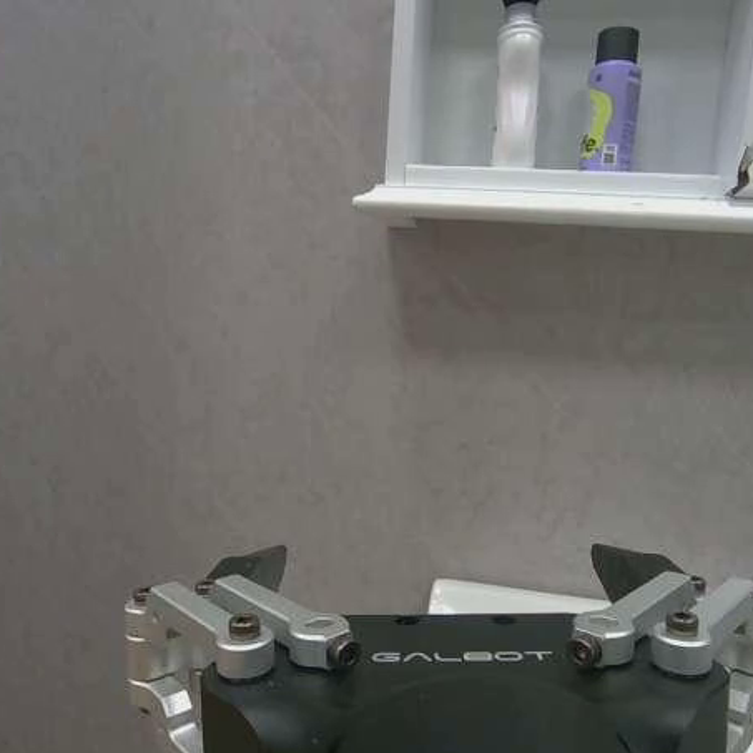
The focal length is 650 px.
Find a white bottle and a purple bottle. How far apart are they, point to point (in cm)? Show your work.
White bottle: at (521, 37), depth ≈ 53.7 cm
Purple bottle: at (615, 73), depth ≈ 53.3 cm
Offset in the image plane ≈ 8.4 cm
Depth offset = 53.7 - 53.3 = 0.4 cm
Total distance = √(offset in the image plane² + depth offset²) = √(8.4² + 0.4²) = 8.4 cm
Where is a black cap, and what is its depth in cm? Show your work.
Location: (620, 42)
Edge pixels: (597, 44), (639, 44)
Span in the image = 639 - 597 = 42 px
Actual span ≈ 3.4 cm
Distance = focal length · actual span / span in the image = 650 · 3.4 / 42 = 52.6 cm
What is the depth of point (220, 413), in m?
0.713
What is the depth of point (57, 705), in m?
0.815
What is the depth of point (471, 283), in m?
0.643
